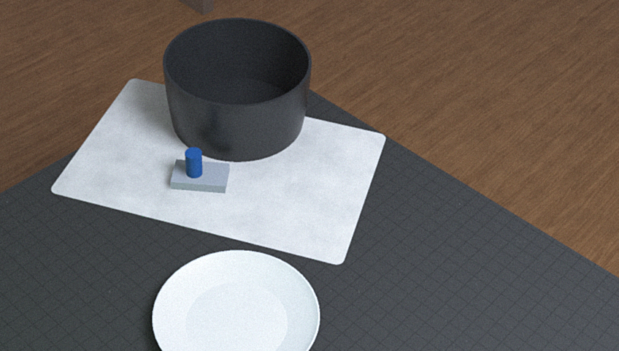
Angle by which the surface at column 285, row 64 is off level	86°
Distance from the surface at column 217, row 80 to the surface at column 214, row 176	10in
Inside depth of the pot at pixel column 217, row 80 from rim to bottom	4in
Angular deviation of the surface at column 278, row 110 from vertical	2°
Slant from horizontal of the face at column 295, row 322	22°
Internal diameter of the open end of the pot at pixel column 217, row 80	9in
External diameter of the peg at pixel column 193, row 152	1in
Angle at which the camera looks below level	44°
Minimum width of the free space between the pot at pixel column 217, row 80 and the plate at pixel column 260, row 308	8in
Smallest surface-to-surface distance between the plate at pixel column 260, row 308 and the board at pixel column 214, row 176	5in
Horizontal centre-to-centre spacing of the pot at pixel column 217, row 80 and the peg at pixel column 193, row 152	6in
